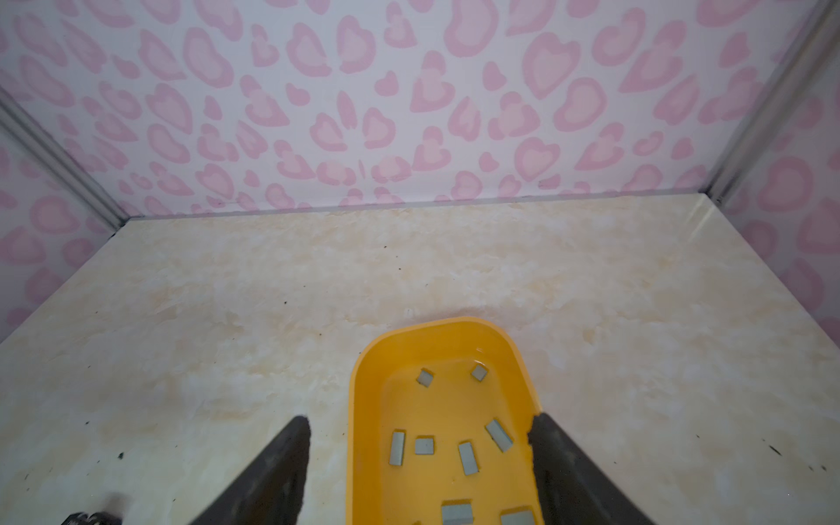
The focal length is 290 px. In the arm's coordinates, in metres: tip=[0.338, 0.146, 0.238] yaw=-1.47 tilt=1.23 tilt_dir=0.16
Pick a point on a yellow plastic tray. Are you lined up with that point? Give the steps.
Yellow plastic tray: at (447, 411)
Where the gripper would land, going straight down: (453, 511)
Offset right in the picture: about 0.000 m
Offset up in the picture: about 0.079 m
Picture right, in the arm's axes = (cos(yaw), sin(yaw)) = (cos(-1.47), sin(-1.47)) = (0.101, -0.995)
Picture up, in the arm's axes = (-sin(yaw), cos(yaw)) = (0.995, 0.101)
Move = offset right * picture right + offset up * picture up = 0.000 * (0.101, -0.995) + 0.079 * (0.995, 0.101) = (0.079, 0.008) m
New position = tip + move = (0.338, 0.146) + (0.079, 0.008) = (0.417, 0.154) m
Length of the move = sqrt(0.079^2 + 0.008^2) = 0.079 m
Lined up (within 0.02 m)? 0.079 >= 0.02, so no
